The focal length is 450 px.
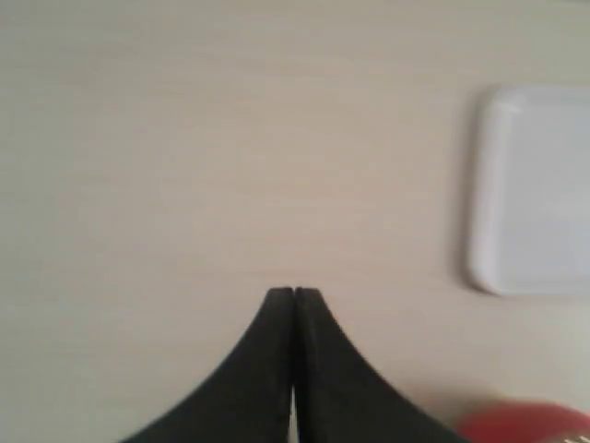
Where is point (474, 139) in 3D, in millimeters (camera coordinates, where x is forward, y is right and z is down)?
(412, 163, -55)

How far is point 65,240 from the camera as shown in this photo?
1.215ft

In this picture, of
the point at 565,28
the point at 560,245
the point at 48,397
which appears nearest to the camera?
the point at 48,397

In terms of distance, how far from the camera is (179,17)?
1.384 ft

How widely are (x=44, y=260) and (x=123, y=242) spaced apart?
0.06 metres

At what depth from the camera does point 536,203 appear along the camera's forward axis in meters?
0.40

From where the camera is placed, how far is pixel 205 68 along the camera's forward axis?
0.41 meters

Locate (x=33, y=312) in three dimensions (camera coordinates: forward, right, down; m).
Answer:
(0.356, -0.202, 0.086)

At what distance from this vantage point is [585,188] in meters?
0.41

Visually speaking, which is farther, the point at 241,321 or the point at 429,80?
the point at 429,80

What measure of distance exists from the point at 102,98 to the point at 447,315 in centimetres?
35.0

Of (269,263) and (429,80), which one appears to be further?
(429,80)

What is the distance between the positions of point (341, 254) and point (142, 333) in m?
0.17

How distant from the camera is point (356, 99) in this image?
41.3 cm

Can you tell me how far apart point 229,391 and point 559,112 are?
444mm

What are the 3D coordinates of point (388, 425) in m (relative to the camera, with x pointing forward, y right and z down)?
(0.062, 0.013, 0.030)

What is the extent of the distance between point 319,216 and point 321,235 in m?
0.02

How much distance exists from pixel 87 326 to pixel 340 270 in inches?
8.11

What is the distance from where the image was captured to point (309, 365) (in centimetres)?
8.2

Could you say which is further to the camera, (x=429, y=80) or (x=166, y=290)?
(x=429, y=80)

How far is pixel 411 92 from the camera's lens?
1.368ft

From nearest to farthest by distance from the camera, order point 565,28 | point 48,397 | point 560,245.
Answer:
point 48,397, point 560,245, point 565,28

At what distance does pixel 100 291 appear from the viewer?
36.4cm
